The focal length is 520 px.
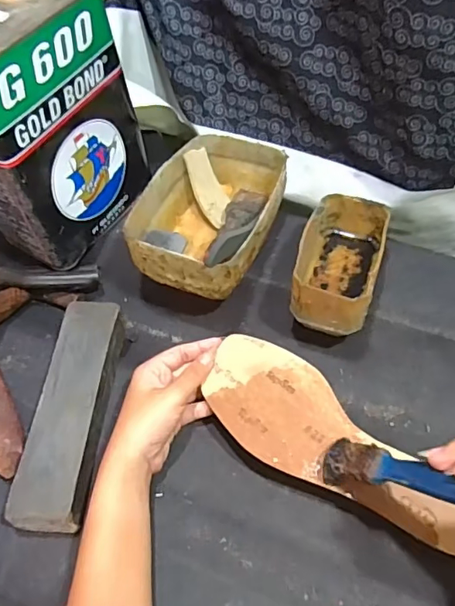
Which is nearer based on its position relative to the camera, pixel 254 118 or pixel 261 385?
pixel 261 385

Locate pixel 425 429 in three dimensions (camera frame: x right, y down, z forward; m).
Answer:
(0.180, 0.115, 0.475)

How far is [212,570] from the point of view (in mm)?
390

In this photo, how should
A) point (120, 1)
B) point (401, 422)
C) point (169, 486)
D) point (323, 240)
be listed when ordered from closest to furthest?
point (169, 486) < point (401, 422) < point (323, 240) < point (120, 1)

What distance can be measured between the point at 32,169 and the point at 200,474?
0.991 feet

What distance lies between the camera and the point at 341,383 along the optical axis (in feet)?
1.65

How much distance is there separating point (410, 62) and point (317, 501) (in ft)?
1.47

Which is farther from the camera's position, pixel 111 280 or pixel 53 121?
pixel 111 280

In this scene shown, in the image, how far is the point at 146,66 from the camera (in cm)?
70.6

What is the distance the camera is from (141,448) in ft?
1.27

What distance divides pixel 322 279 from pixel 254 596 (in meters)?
0.28

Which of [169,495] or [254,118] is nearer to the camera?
[169,495]

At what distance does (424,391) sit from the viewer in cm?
48.4

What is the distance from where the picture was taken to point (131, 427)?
39.4cm

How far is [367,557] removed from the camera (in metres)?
0.39

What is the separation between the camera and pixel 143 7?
0.64 m

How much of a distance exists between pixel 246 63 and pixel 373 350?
425 mm

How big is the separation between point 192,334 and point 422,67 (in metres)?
0.37

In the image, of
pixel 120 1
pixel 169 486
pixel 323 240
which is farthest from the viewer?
pixel 120 1

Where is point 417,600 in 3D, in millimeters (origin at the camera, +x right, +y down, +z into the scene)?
(132, 206, 366)

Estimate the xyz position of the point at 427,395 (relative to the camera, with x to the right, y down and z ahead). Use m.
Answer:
(0.186, 0.086, 0.483)

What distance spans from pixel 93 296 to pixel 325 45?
40.2 cm

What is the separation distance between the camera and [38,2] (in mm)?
421
